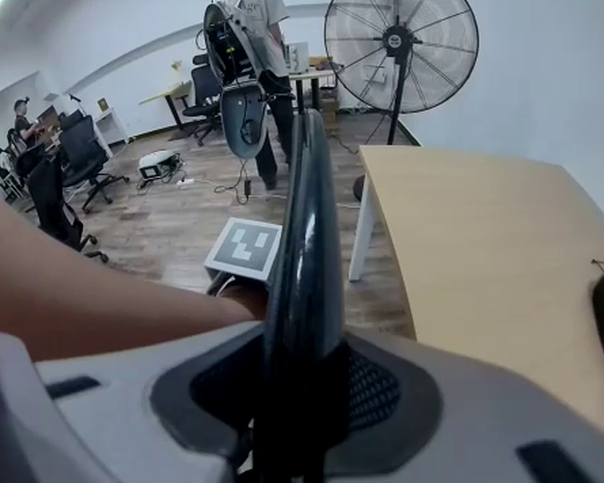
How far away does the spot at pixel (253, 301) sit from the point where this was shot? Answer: about 20.5 centimeters
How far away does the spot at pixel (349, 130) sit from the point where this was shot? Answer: about 235.2 centimeters
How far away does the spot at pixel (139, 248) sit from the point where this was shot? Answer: about 141.1 centimeters
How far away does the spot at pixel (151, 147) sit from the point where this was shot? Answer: about 268.3 centimeters
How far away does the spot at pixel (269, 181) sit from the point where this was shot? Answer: about 164.9 centimeters
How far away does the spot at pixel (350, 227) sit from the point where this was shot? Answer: about 140.0 centimeters
